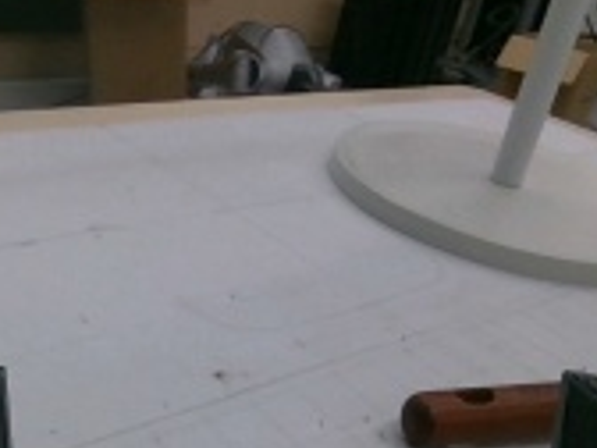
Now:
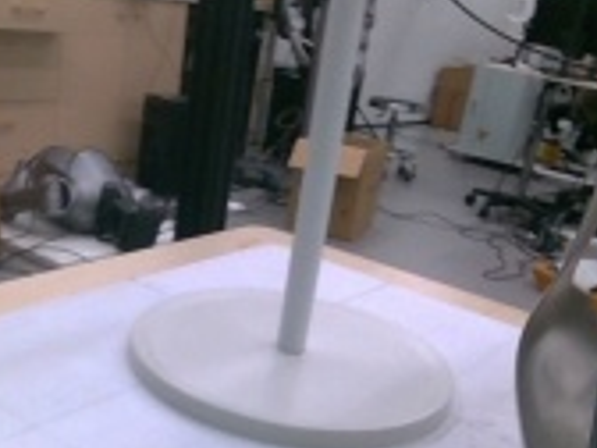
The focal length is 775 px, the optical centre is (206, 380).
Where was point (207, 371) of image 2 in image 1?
[413, 187]
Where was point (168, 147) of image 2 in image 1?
[367, 34]
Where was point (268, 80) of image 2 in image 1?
out of view
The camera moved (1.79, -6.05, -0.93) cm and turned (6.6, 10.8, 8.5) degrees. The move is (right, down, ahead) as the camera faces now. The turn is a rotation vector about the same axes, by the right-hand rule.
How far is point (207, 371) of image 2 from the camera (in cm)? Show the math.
Match in image 1: (413, 187)
Lens distortion: small
Without the rotation = (413, 187) rotated by (-6.6, -10.8, -8.5) degrees = (237, 267)
Disparity in y = 267 − 371 = -104 px
Pixels from centre = 267 − 380 = -113 px
Depth = (focal length × move down − pixels from centre × move ahead) / disparity = (775 × (-6.05) − (-113) × (-0.93)) / (-104) = (-4688.75 − 105.09) / (-104) = -4793.84 / (-104) = 46.1 cm
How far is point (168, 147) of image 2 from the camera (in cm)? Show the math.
Match in image 1: (367, 34)
Lens distortion: small
Without the rotation = (367, 34) rotated by (-6.6, -10.8, -8.5) degrees = (172, 132)
Disparity in y = 132 − 147 = -15 px
Pixels from centre = 132 − 380 = -248 px
Depth = (focal length × move down − pixels from centre × move ahead) / disparity = (775 × (-6.05) − (-248) × (-0.93)) / (-15) = (-4688.75 − 230.64) / (-15) = -4919.39 / (-15) = 328.0 cm
